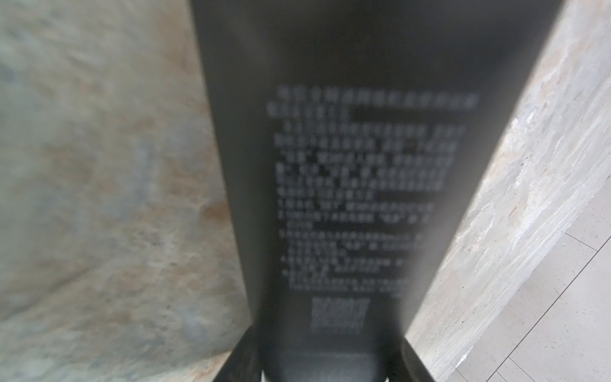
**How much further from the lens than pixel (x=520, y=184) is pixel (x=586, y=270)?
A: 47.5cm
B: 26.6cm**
B

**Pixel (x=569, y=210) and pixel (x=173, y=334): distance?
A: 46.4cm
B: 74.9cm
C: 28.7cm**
A

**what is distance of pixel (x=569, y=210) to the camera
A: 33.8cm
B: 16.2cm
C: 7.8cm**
A

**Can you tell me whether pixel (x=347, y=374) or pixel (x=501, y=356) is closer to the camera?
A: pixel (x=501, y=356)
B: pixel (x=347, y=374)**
B

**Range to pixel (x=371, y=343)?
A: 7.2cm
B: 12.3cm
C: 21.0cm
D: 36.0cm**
A

